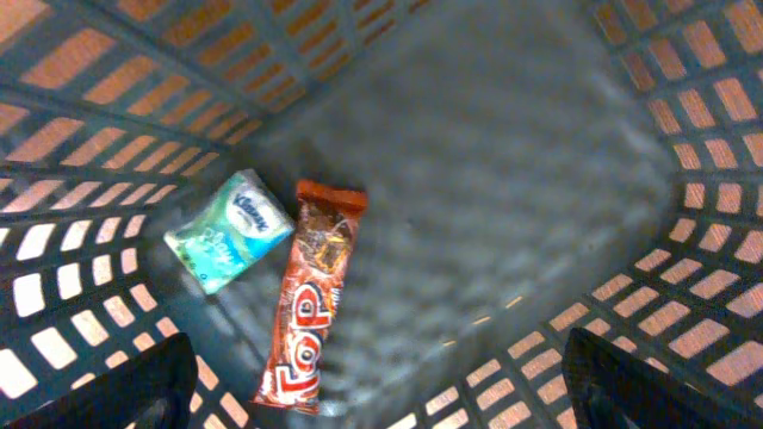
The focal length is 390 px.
Q1. Were the crinkled teal snack pouch located at (242, 224) exchanged with an item placed at the very middle of the picture, in which direction, right or left, would the item be carried?
A1. Left.

Q2. If every pixel's x were replaced by width minus x, which side would the crinkled teal snack pouch located at (242, 224) land on, right or left?
A2. Right.

